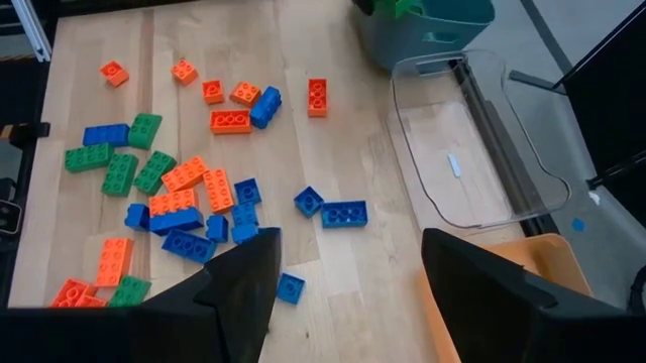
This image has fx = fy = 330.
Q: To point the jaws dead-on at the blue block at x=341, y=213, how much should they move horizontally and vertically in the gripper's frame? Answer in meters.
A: right 0.013 m, down 0.151 m
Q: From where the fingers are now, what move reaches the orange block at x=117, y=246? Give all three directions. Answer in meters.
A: left 0.293 m, down 0.180 m, forward 0.289 m
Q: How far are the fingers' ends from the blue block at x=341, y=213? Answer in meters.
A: 0.366 m
